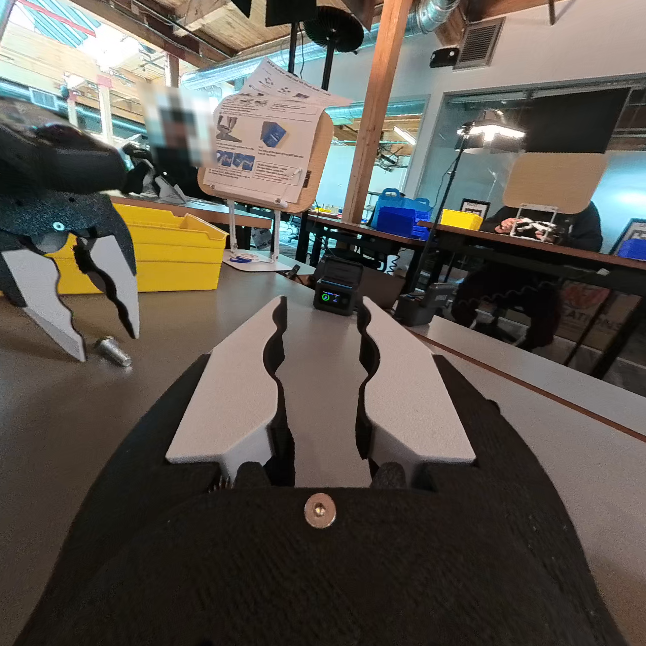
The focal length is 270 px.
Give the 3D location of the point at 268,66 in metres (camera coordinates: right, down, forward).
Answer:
(-0.152, -0.722, 0.764)

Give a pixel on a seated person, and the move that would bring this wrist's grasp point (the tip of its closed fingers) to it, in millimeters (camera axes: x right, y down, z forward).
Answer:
(584, 230), offset (1628, -561, 1534)

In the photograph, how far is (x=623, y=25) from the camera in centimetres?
237.7

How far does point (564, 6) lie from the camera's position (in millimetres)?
2588

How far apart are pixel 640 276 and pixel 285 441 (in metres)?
1.665

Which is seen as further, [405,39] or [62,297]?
[405,39]

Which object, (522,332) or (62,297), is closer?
(62,297)

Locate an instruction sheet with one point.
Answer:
(269, 140)

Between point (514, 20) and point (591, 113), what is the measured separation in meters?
3.100

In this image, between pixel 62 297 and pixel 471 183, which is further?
pixel 471 183

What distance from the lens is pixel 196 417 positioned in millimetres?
72

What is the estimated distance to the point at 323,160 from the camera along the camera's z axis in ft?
2.049

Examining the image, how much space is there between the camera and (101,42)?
15.347 feet

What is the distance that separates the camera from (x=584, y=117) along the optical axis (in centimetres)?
107.3

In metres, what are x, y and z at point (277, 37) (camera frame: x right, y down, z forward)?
(-0.778, -4.873, 4.626)

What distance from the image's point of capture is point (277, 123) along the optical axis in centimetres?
64.3

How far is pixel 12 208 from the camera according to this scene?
0.602 feet

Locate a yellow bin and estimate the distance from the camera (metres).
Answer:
[174,251], 0.412 metres

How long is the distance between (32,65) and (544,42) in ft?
23.646

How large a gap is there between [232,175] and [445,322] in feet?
2.054

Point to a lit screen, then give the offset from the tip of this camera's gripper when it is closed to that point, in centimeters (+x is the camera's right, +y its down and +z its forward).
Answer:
(333, 297), offset (2.0, -3.3, 33.2)
